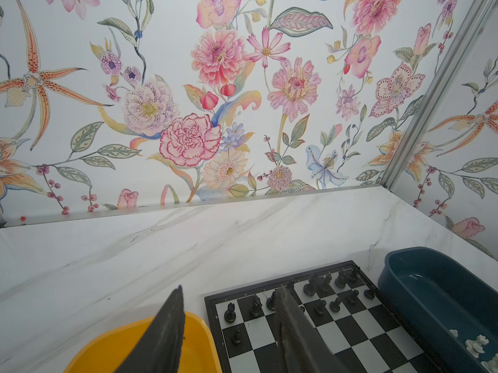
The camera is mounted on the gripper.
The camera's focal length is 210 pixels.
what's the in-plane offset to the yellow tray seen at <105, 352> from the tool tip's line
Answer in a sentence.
Depth aside, aligning with the yellow tray seen at <105, 352> needs a move of 15cm to the left and 20cm down.

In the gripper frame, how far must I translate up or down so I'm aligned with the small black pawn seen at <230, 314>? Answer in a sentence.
The gripper's vertical error to the small black pawn seen at <230, 314>, expressed in its own frame, is 23cm down.

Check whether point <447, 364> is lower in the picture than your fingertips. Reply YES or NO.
YES.

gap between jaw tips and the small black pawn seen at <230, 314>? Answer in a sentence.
Right now, the small black pawn seen at <230, 314> is 27cm from the gripper tips.

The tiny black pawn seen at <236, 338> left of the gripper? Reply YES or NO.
NO

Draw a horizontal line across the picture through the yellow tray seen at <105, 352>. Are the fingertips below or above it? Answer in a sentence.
In the picture, the fingertips are above the yellow tray seen at <105, 352>.

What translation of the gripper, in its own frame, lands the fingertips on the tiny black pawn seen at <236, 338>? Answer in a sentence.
In the tool frame, the offset from the fingertips to the tiny black pawn seen at <236, 338> is 1cm to the right, 23cm down and 11cm forward.

